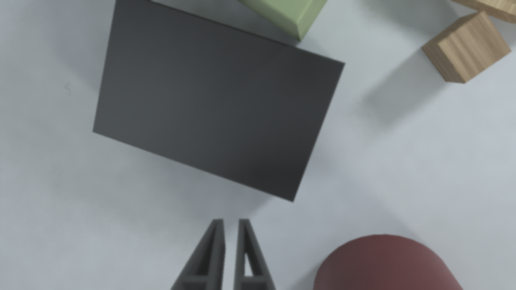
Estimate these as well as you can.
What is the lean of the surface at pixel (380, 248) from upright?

0 degrees

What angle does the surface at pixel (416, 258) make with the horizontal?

90 degrees

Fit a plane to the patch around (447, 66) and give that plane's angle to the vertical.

1 degree

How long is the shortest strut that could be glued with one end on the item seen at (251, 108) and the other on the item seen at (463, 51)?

1.5in

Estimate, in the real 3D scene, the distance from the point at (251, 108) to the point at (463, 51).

3.6in

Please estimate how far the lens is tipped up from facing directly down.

16 degrees

